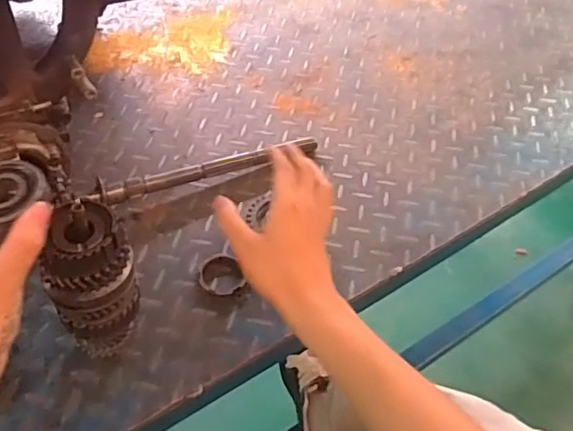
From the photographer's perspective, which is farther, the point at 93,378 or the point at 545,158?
the point at 545,158

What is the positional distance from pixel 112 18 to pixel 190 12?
0.127 metres

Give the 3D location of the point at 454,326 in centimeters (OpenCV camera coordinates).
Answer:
(30.8, 20.1, 106.9)

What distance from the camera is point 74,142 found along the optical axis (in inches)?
27.51

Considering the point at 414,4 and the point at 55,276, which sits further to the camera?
the point at 414,4

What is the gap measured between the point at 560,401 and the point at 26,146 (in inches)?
50.17

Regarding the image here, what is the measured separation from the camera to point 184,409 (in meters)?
0.513

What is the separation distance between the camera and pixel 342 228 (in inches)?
25.72

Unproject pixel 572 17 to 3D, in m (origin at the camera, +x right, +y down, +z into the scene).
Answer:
(0.511, -0.354, 0.997)

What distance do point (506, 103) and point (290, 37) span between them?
34.8cm

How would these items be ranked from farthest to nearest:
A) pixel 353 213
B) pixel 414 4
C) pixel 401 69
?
pixel 414 4 → pixel 401 69 → pixel 353 213

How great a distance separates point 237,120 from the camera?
761 millimetres

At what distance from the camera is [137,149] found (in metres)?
0.711

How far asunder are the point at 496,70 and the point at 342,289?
19.60 inches

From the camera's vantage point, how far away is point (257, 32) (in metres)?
0.899

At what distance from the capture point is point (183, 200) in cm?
66.9

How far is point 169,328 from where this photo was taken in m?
0.553

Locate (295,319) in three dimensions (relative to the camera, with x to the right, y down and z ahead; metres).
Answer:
(0.007, 0.080, 0.450)

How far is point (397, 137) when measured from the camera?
764mm

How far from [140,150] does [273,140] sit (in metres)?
0.172

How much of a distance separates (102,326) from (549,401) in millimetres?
1189

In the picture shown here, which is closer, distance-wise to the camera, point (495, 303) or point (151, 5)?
point (151, 5)

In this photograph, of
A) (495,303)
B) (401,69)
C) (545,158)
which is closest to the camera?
(545,158)
